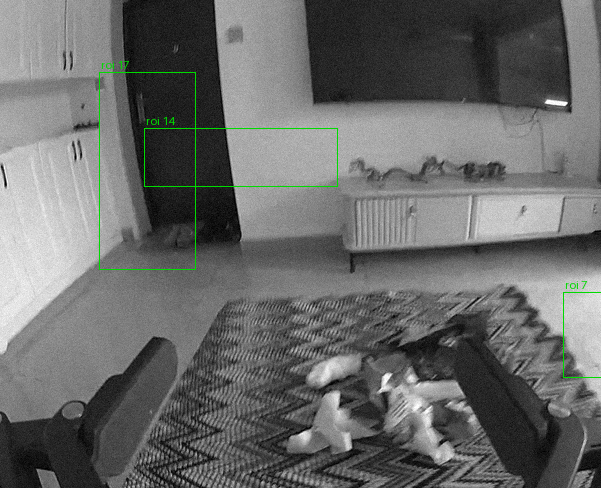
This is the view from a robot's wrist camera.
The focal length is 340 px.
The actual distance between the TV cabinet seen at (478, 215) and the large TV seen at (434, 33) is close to 0.97 m.
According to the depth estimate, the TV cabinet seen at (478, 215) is 1.51 m from the camera.
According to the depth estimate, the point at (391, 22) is 1.36 m from the camera.
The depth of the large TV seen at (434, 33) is 1.36 m.
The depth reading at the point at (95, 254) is 2.10 m.
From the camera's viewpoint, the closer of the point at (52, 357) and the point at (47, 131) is the point at (52, 357).
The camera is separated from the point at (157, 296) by 1.61 m.
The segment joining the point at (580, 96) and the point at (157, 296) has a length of 2.80 m.
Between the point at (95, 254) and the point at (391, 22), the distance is 2.38 m.
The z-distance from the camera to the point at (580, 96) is 1.41 m.
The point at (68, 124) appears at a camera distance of 1.98 m.
